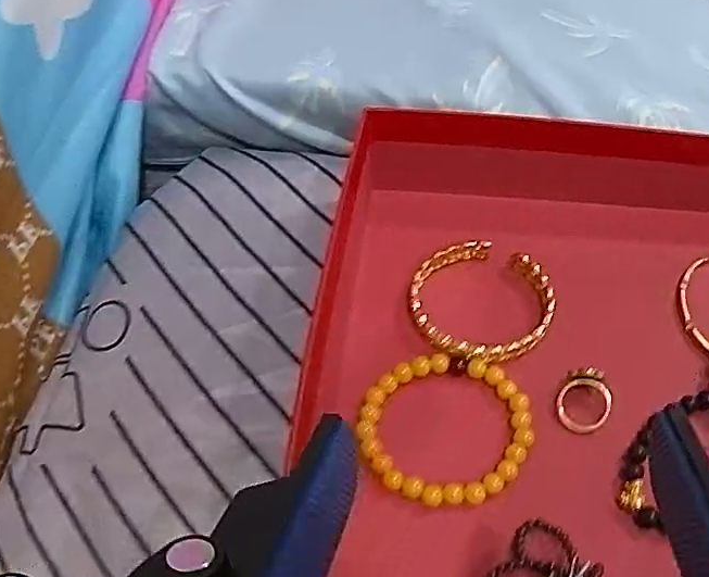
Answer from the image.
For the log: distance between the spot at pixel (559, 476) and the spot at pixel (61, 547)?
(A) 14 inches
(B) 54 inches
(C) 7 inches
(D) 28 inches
(C) 7 inches
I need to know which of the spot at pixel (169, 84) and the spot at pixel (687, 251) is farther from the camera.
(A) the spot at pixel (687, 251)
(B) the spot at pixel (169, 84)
(B) the spot at pixel (169, 84)
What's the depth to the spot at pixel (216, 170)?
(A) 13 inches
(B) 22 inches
(A) 13 inches
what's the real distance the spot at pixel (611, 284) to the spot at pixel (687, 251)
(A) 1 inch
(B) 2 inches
(B) 2 inches
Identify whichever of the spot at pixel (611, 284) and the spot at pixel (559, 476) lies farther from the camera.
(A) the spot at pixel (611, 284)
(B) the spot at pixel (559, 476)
(A) the spot at pixel (611, 284)
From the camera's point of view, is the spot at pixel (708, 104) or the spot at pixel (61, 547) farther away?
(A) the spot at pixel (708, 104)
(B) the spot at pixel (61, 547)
(A) the spot at pixel (708, 104)
